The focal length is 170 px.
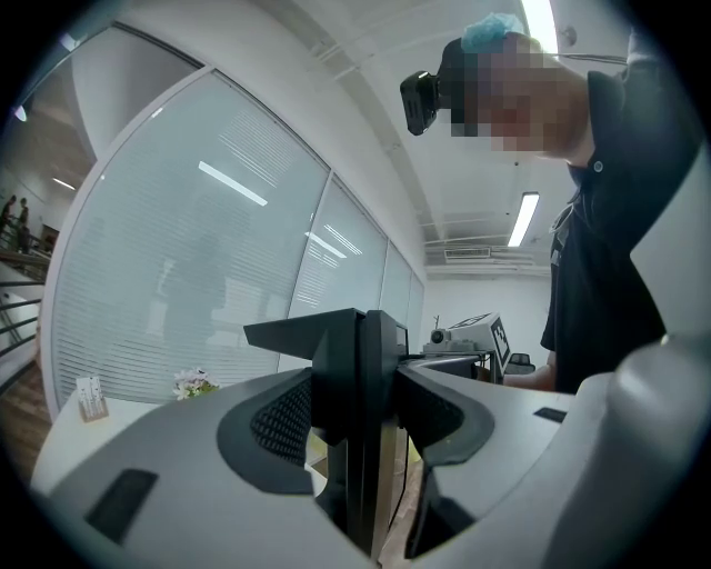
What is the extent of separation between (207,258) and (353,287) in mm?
1007

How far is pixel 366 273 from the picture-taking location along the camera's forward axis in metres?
1.512

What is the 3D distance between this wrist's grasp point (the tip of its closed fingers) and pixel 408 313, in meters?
2.527

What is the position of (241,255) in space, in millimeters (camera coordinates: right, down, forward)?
(-530, -136, 684)

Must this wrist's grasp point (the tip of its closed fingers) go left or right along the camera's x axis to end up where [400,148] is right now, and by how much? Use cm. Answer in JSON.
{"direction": "right", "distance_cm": 54.5}

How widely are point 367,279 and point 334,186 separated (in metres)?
0.832

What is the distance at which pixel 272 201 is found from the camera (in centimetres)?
78.9

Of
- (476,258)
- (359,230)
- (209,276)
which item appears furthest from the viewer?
(476,258)

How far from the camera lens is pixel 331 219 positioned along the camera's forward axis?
1.145m

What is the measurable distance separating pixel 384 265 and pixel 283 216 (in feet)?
3.961

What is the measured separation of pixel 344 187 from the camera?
48.62 inches

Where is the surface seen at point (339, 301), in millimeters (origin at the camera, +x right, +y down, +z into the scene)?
(-122, 128, 1216)

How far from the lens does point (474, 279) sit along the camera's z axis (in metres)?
2.967

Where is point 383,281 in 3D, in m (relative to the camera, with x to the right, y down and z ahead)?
(0.300, -0.027, 1.792)

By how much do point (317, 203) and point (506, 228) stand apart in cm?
314.5

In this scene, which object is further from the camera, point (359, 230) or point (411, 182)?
point (411, 182)

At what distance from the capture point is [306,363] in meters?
0.957

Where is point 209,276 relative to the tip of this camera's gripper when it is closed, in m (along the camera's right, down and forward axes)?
(-0.625, -0.087, 0.463)

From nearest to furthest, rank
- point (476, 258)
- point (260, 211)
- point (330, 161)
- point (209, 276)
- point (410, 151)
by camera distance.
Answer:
point (209, 276) → point (260, 211) → point (330, 161) → point (410, 151) → point (476, 258)

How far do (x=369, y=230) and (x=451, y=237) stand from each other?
7.494 feet

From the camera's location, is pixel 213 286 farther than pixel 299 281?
No

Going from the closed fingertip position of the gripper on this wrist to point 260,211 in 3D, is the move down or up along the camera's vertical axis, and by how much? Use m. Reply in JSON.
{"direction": "up", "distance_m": 0.421}

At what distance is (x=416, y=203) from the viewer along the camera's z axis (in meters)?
2.573

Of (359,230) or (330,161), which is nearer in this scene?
(330,161)

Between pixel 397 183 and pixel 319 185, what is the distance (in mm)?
1551

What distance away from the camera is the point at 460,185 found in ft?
6.149

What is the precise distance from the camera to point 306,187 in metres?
0.949
